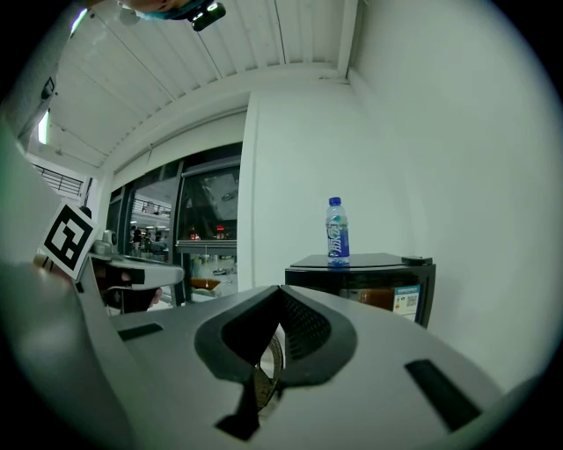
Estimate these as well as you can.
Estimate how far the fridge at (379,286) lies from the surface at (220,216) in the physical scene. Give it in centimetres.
125 cm

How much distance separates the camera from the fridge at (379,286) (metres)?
0.25 m

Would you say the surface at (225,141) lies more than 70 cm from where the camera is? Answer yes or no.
yes

